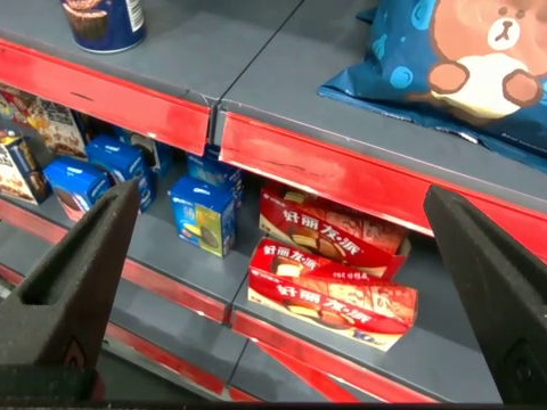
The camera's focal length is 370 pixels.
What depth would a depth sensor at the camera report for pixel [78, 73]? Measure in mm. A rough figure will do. approx. 323 mm
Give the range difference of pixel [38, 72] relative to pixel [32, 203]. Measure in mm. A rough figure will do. approx. -354 mm
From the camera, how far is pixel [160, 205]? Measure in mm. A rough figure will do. approx. 716 mm
